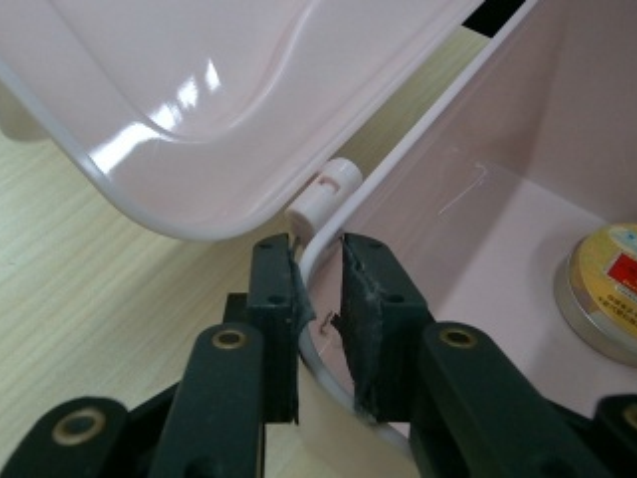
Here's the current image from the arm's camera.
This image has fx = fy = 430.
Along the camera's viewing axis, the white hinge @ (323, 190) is 10 cm out.
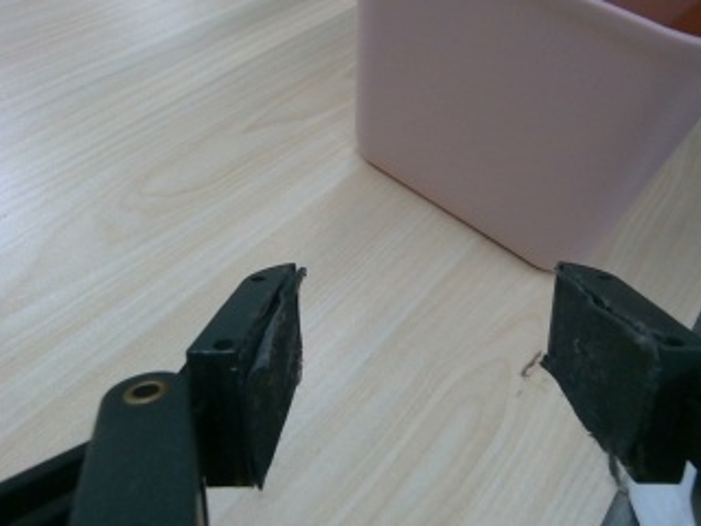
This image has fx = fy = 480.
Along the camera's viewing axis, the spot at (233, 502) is 17 cm out.
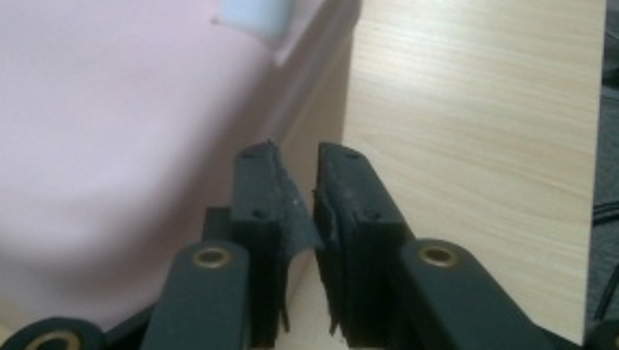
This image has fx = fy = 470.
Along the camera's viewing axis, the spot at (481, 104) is 32 cm out.
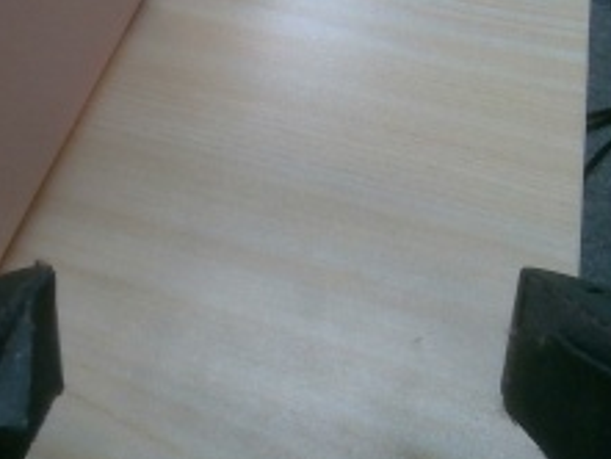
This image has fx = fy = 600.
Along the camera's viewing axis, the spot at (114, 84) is 16 cm out.
